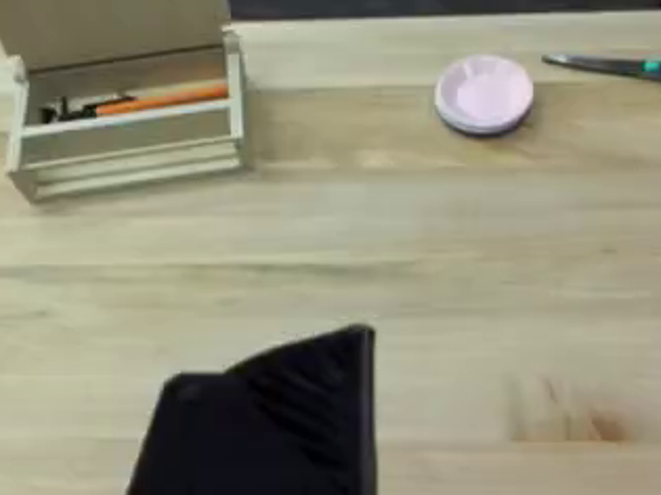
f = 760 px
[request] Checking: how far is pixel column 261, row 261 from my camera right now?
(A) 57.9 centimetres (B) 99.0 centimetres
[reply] (A) 57.9 centimetres
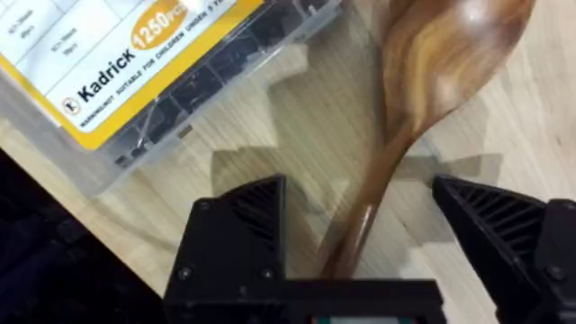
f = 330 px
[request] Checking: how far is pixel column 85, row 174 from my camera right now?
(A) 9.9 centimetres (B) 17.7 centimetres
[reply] (B) 17.7 centimetres
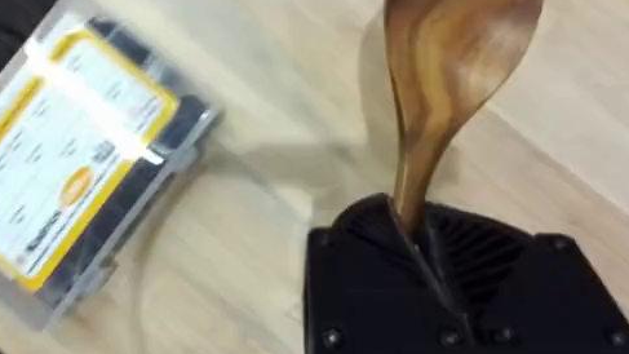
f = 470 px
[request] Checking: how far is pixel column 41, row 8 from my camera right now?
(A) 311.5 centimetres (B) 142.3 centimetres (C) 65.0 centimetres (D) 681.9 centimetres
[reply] (B) 142.3 centimetres
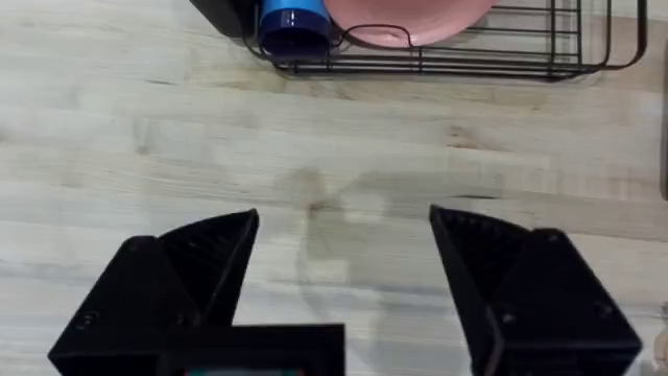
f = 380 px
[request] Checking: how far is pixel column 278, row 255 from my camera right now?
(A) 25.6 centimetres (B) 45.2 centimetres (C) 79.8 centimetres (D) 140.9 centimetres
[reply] (B) 45.2 centimetres
